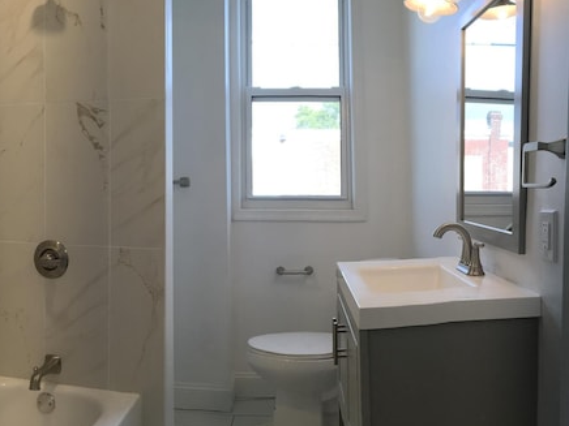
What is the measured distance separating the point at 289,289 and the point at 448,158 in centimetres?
124

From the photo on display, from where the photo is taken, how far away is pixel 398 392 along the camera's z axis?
3.87ft

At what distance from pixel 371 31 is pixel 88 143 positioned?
174 cm

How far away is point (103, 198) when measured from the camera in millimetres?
1968

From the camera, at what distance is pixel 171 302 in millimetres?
2037

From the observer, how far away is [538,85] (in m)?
1.31

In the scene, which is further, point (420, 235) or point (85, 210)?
point (420, 235)

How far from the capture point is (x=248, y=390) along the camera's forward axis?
2.81 meters

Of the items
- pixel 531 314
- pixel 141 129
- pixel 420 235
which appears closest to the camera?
pixel 531 314

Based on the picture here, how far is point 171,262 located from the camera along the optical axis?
6.71 feet

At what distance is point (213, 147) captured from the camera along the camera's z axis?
105 inches

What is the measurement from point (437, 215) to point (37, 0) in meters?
1.95

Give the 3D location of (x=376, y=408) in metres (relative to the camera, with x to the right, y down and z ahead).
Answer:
(0.22, 0.47, 1.17)

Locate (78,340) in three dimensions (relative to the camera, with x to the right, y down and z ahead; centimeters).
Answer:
(-86, 53, 200)

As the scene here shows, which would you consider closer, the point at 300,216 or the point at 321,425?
the point at 321,425

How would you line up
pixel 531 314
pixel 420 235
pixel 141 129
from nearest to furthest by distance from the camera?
pixel 531 314, pixel 141 129, pixel 420 235

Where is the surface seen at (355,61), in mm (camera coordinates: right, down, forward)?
(413, -880, 2825)

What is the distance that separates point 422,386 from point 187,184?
181cm

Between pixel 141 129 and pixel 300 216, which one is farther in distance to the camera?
pixel 300 216

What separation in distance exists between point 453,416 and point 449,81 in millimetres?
1355

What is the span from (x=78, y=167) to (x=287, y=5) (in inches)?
68.2

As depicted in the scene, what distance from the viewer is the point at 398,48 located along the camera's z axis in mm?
2811

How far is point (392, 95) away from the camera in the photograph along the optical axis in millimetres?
2817
